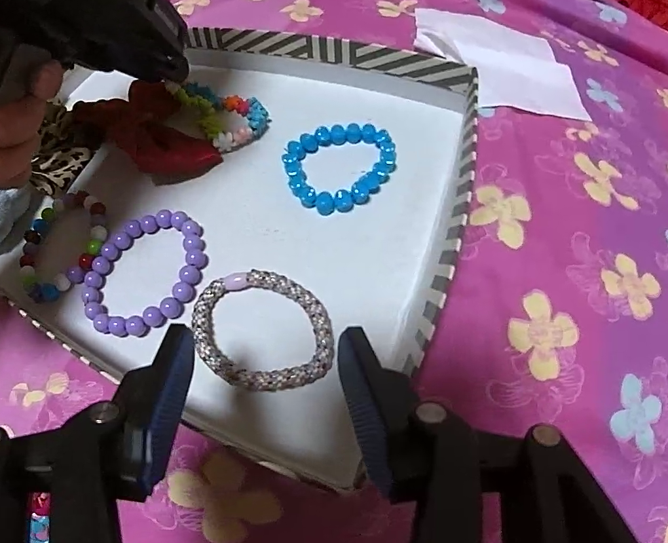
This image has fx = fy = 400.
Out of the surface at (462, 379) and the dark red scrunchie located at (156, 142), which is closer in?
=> The surface at (462, 379).
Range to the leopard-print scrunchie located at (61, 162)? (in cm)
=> 21.8 centimetres.
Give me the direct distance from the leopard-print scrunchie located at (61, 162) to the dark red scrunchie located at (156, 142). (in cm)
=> 8.2 centimetres.
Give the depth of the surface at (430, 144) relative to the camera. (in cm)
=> 22.4 centimetres.
